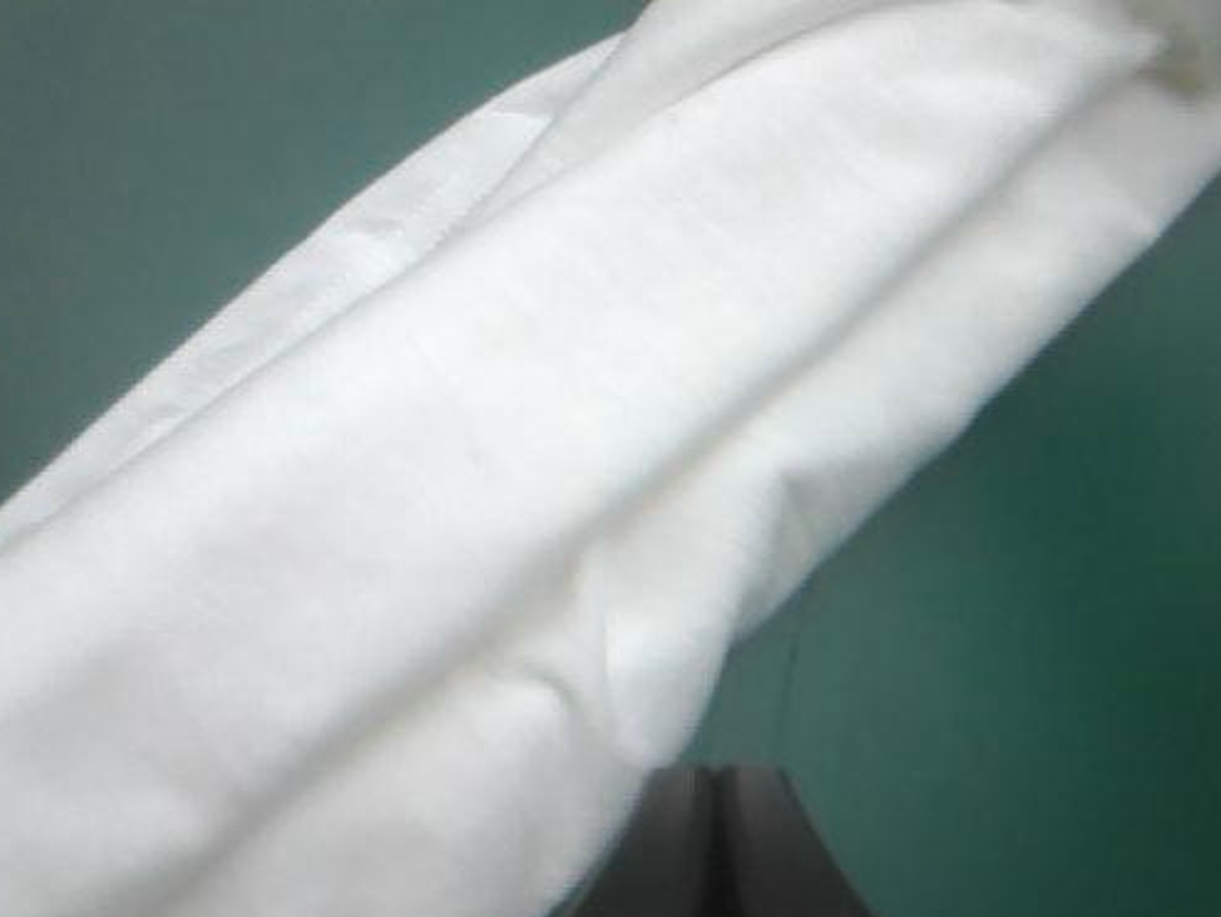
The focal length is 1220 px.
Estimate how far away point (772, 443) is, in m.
0.244
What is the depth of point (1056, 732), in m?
0.254
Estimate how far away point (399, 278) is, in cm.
23.6
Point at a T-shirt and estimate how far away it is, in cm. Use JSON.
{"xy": [502, 495], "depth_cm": 22.4}
